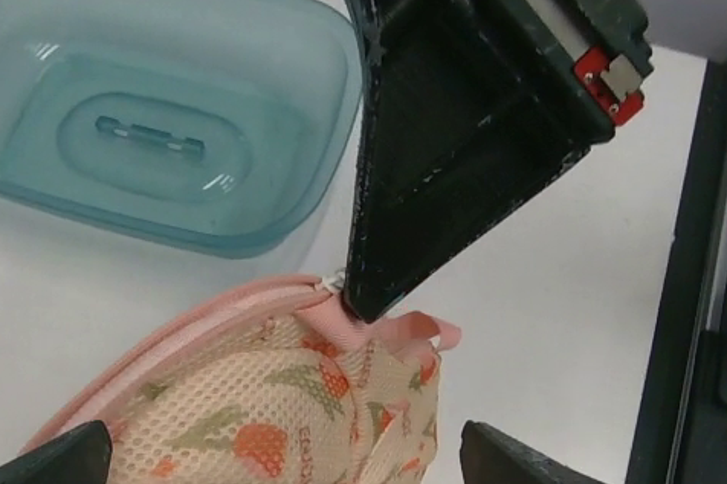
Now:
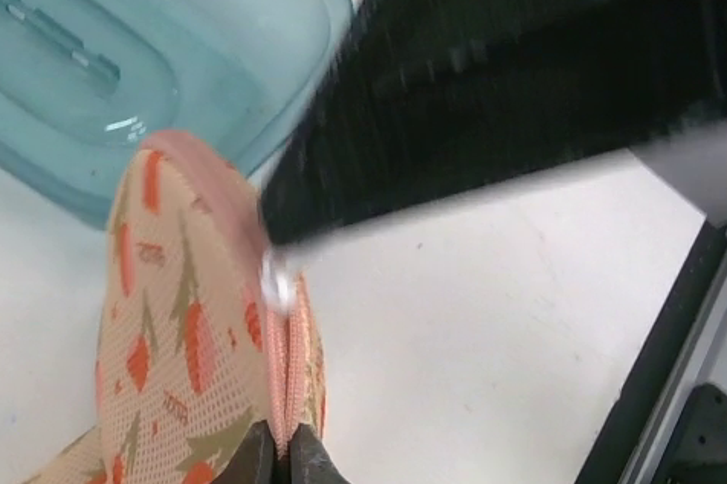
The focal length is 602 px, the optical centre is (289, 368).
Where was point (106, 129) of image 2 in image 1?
[205, 188]
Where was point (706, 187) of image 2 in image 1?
[701, 36]
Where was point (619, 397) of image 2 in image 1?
[674, 237]
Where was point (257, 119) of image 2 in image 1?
[310, 137]
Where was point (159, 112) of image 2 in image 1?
[239, 162]
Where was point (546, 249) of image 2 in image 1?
hidden
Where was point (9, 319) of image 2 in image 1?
hidden
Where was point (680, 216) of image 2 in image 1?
[682, 69]
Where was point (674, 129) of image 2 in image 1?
moved
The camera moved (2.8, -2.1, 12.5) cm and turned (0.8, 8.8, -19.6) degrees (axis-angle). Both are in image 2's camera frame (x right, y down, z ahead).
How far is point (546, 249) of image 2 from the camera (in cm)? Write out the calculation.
Match in image 1: hidden, so can't triangulate
Estimated depth ≈ 45.5 cm
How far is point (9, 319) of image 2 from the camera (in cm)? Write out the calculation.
Match in image 1: hidden, so can't triangulate
Estimated depth ≈ 34.2 cm
